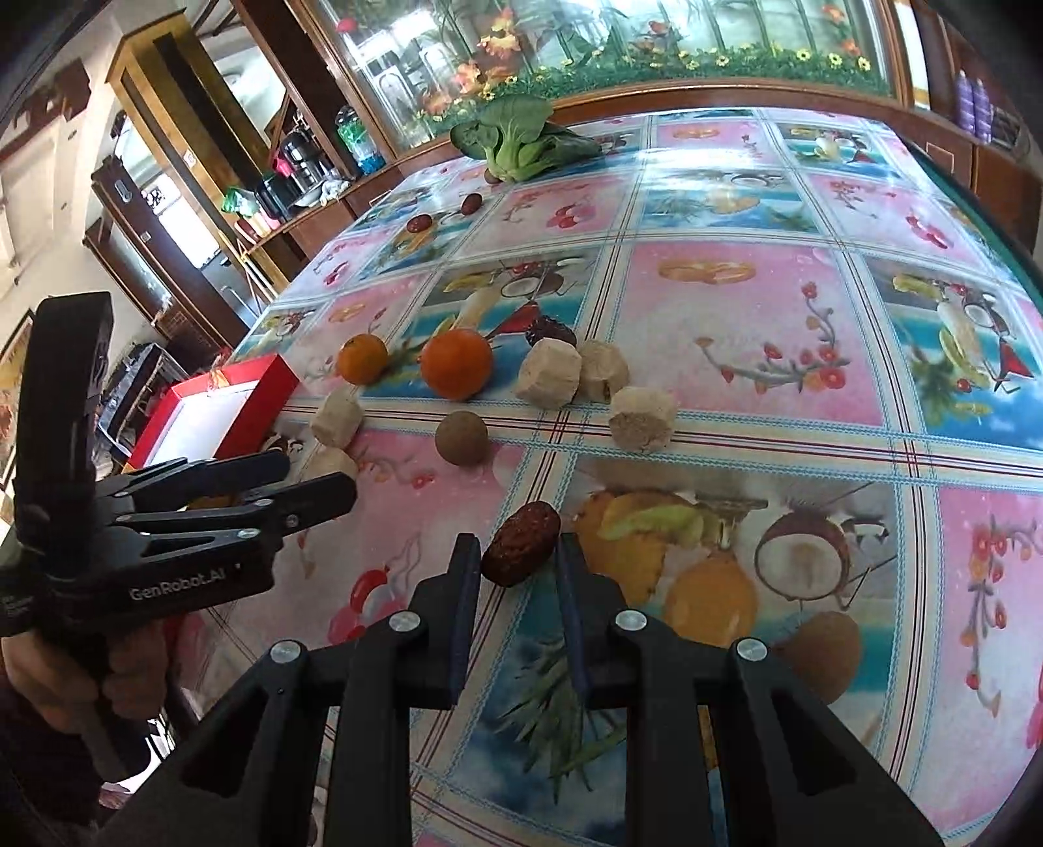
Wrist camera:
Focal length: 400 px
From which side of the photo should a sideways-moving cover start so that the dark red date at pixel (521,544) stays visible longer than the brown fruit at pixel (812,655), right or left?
Right.
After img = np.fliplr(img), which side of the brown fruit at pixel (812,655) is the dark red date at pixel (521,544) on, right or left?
Right.
